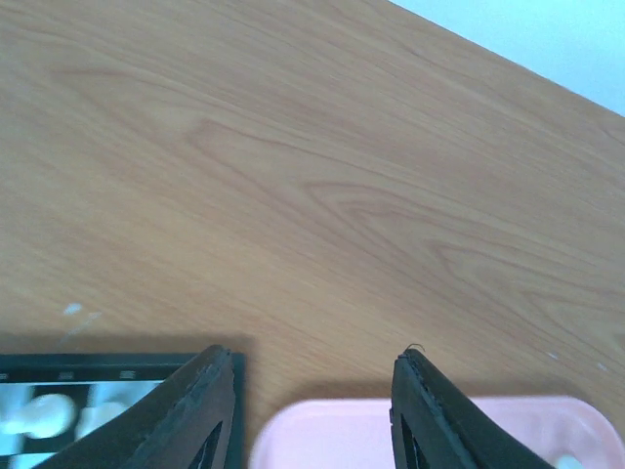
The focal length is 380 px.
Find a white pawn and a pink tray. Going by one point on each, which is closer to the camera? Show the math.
White pawn: pixel (46, 415), depth ≈ 18.2 cm
Pink tray: pixel (337, 434), depth ≈ 22.0 cm
Compare the depths: 18.2 < 22.0
Closer to the camera: white pawn
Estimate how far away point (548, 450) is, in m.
0.231
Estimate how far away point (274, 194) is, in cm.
26.4
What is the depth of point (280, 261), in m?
0.250
